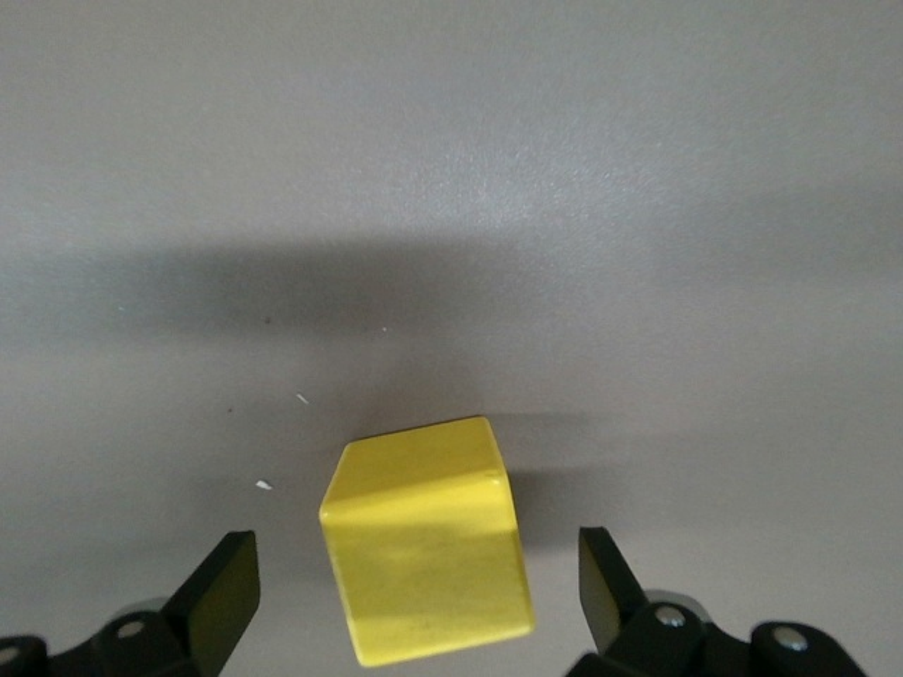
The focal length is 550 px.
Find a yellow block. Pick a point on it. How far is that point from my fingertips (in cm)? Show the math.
Where the fingertips would meet: pixel (418, 539), depth ≈ 16.4 cm
Yellow block: pixel (423, 557), depth ≈ 14.6 cm
Forward = object depth - fingertip depth = 14.6 - 16.4 = -1.8 cm
Right of the fingertips ≈ 0.2 cm
Down from the fingertips ≈ -0.1 cm
Total distance = sqrt(forward^2 + right^2 + down^2) = sqrt((-1.8)^2 + 0.2^2 + (-0.1)^2) = 1.8 cm
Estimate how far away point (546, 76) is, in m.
0.164
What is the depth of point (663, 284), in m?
0.177
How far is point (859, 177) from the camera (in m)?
0.174
